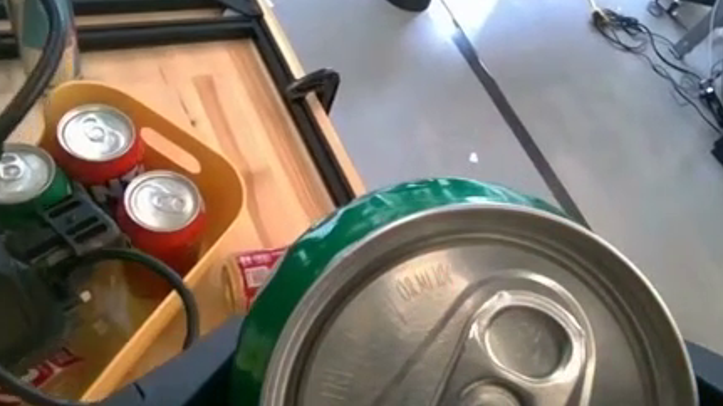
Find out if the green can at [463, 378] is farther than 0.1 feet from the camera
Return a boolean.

True

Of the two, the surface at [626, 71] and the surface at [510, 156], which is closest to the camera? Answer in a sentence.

The surface at [510, 156] is closest.

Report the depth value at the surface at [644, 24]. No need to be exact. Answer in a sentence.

The depth is 10 feet.

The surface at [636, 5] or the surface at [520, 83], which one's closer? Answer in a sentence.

The surface at [520, 83] is nearer.

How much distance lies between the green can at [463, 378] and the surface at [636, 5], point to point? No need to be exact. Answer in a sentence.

That's roughly 11 feet.

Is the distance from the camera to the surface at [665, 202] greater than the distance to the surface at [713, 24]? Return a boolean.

False

